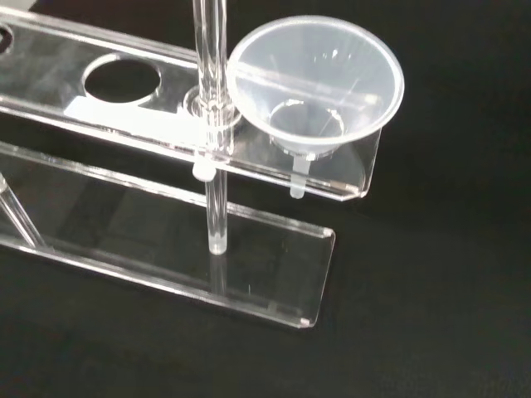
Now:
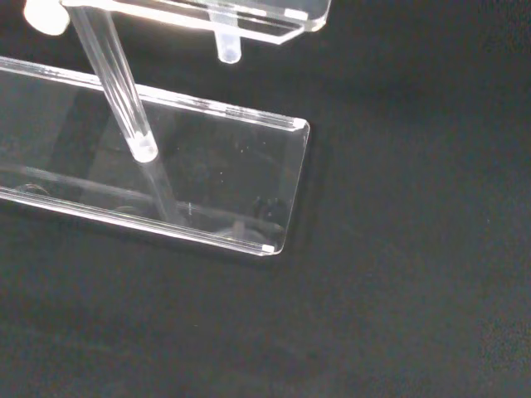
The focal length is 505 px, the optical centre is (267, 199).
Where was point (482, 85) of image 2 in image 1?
[460, 212]
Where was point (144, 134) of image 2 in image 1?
[222, 236]
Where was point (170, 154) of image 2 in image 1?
[233, 248]
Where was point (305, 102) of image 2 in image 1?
[332, 216]
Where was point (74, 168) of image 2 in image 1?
[166, 256]
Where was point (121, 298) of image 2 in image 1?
[198, 353]
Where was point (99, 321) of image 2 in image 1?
[182, 369]
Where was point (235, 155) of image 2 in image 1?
[281, 252]
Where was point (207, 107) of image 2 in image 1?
[263, 217]
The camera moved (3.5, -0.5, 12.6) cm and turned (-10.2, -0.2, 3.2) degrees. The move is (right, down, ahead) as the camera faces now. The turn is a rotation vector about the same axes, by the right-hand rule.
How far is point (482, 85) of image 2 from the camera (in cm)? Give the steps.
Match in image 1: (460, 212)
Lens distortion: small
Without the rotation = (460, 212) rotated by (10.2, 0.2, -3.2) degrees = (463, 110)
Disparity in y = 110 - 85 = 25 px
Pixels from centre = 110 - 199 = -89 px
Depth = (focal length · move down - pixels from centre · move ahead) / disparity = (505 · (-0.5) - (-89) · 12.6) / 25 = (-252.5 - (-1121.4)) / 25 = 868.9 / 25 = 34.8 cm
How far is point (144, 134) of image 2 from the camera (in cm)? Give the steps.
Match in image 1: (222, 236)
Lens distortion: small
Without the rotation = (222, 236) rotated by (10.2, 0.2, -3.2) degrees = (223, 148)
Disparity in x = 223 - 144 = 79 px
Pixels from centre = 223 - 267 = -44 px
Depth = (focal length · move right - pixels from centre · move ahead) / disparity = (505 · 3.5 - (-44) · 12.6) / 79 = (1767.5 - (-554.4)) / 79 = 2321.9 / 79 = 29.4 cm
